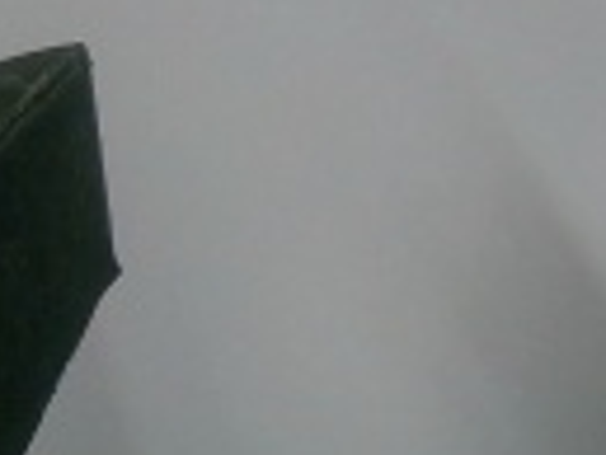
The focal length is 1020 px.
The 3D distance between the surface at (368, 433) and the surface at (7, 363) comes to 0.083 metres.
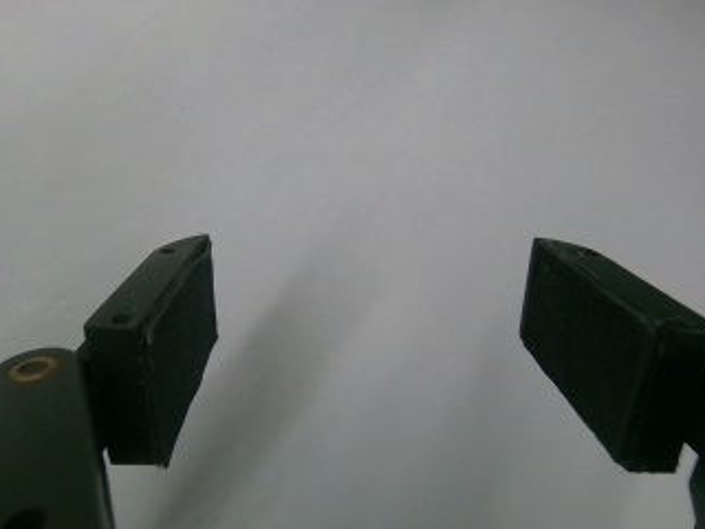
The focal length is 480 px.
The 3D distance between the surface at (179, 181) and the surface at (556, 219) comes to 0.139 metres.
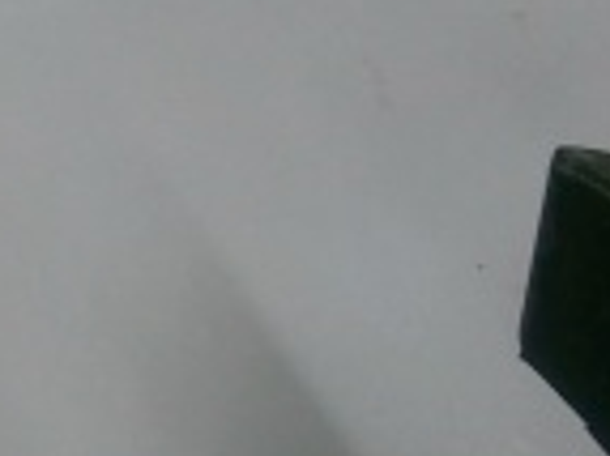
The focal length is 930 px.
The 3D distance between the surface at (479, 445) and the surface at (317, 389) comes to 0.027 metres.
